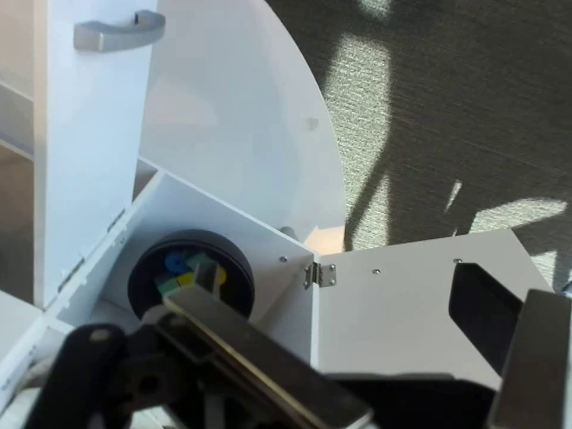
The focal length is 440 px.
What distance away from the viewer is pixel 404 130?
135.0cm

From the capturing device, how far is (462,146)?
1.364 metres

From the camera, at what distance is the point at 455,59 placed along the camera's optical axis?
1243mm

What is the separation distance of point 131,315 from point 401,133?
1.015m

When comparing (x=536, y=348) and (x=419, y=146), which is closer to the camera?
(x=536, y=348)

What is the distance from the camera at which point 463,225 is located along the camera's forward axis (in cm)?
149.9

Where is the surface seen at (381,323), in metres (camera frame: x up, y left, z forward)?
(-0.121, -0.104, 0.493)

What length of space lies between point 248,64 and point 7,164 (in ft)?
1.035

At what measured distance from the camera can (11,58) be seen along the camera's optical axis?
1.921 ft

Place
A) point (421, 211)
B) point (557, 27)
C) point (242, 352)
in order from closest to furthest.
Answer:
point (242, 352)
point (557, 27)
point (421, 211)

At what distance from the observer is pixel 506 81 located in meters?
1.265

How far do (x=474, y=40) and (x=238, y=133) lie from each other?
899 millimetres

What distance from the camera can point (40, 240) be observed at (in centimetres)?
29.3

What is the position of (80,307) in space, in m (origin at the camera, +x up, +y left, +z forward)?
(-0.094, 0.210, 0.431)

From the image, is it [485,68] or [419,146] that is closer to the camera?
[485,68]

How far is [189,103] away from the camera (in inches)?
23.67

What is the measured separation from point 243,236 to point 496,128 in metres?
1.023

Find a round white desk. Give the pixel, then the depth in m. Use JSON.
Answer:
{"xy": [259, 106], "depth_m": 0.598}
